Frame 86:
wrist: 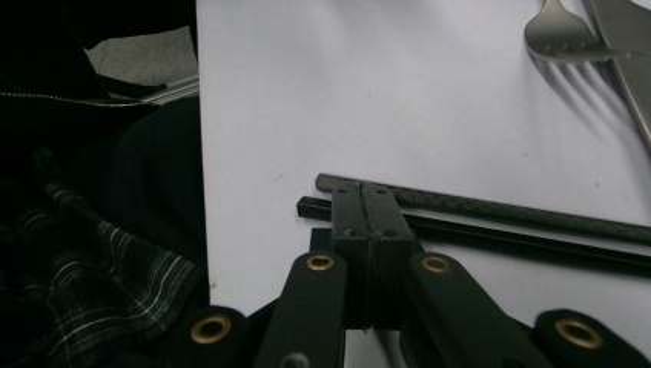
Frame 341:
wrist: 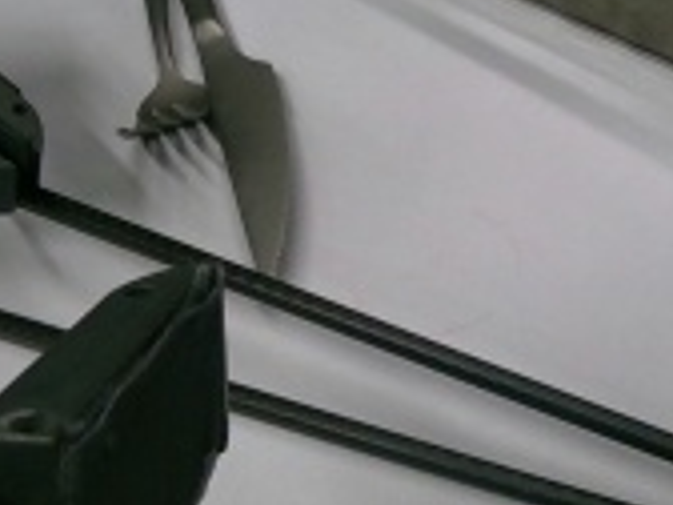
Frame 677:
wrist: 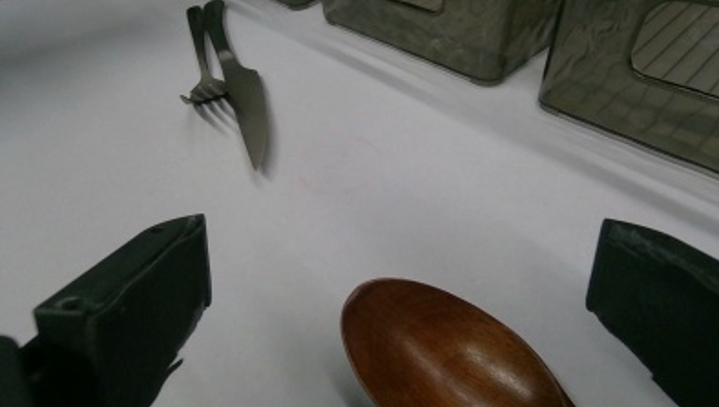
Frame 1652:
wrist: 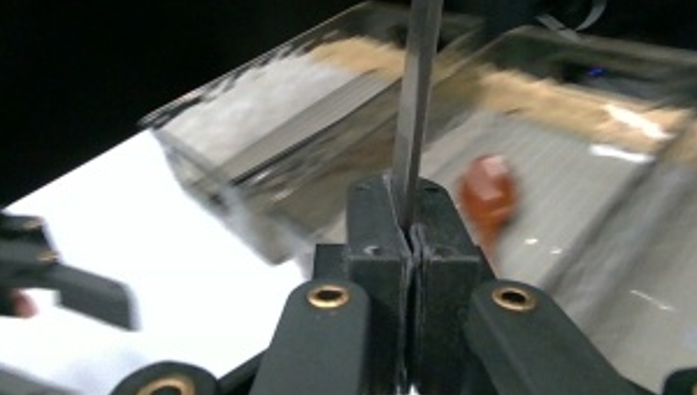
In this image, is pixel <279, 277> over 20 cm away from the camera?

Yep

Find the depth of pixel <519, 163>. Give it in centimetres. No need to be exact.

Looks like 39 cm.

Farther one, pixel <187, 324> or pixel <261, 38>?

My answer is pixel <261, 38>.

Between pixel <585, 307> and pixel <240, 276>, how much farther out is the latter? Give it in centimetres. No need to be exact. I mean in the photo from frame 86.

About 3 cm further away.

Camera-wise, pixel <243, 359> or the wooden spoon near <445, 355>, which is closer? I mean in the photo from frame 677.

Should be the wooden spoon near <445, 355>.

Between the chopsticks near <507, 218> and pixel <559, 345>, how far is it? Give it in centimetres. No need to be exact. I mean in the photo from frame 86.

About 6 cm.

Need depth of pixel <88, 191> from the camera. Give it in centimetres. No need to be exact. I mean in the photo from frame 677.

20 cm from the camera.

